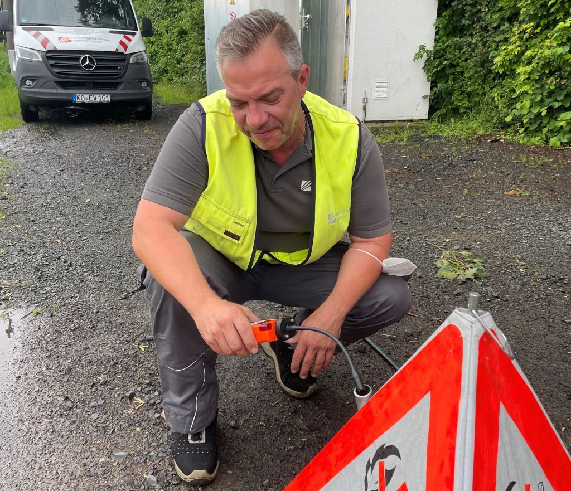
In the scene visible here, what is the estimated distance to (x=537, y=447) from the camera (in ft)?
3.77

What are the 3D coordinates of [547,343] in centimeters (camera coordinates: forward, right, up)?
(271, 140, -52)

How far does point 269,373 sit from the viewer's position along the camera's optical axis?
8.42 feet

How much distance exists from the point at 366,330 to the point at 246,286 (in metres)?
0.54

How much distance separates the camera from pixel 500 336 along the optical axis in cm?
115

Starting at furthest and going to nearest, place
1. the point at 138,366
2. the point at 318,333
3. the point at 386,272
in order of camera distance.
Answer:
the point at 138,366, the point at 386,272, the point at 318,333

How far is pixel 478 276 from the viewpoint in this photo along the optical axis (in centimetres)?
340

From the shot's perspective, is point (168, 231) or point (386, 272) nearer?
point (168, 231)

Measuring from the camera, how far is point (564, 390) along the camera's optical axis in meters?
2.37

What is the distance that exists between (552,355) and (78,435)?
90.8 inches

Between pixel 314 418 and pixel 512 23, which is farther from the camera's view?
pixel 512 23

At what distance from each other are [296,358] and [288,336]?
151 mm

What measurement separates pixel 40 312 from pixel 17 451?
1123 millimetres

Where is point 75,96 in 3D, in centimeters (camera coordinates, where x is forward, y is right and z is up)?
(809, -335, 239)

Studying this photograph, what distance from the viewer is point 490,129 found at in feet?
23.5

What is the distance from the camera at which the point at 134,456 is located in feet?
6.66

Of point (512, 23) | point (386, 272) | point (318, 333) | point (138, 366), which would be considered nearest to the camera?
point (318, 333)

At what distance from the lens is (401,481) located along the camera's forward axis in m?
1.11

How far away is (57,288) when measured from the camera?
3.32 m

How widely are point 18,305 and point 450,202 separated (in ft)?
12.1

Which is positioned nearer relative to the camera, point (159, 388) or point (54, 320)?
point (159, 388)

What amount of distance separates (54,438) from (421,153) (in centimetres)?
546

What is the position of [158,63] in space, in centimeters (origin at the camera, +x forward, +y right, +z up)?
(1545, -386, 554)
